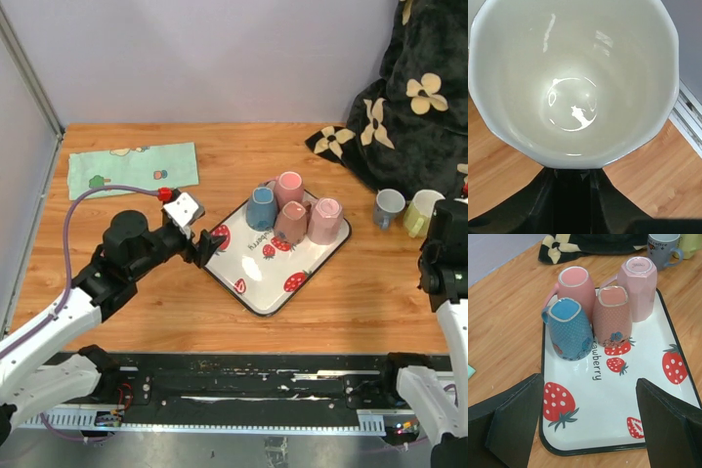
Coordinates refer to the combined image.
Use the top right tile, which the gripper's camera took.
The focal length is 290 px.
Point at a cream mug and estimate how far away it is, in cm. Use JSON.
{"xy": [572, 66], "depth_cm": 13.9}
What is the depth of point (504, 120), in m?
0.113
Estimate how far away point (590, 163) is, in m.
0.110
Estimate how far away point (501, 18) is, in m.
0.113
